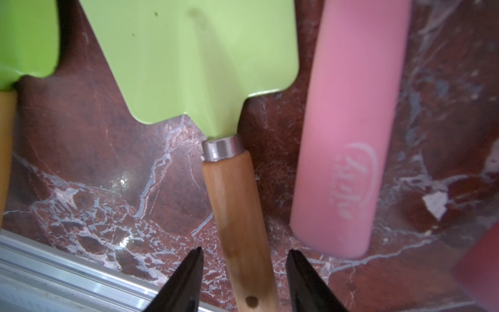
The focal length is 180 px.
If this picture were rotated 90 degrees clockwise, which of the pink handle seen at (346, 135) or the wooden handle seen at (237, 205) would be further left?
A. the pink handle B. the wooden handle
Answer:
B
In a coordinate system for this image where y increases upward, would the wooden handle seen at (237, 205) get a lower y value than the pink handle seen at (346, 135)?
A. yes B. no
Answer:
A
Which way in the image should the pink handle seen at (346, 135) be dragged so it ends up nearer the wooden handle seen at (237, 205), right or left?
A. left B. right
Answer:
A
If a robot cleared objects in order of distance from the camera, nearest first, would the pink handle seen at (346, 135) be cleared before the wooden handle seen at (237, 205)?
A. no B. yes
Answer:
B
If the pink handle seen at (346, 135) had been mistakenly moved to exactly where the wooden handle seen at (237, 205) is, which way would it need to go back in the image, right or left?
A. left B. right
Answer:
B
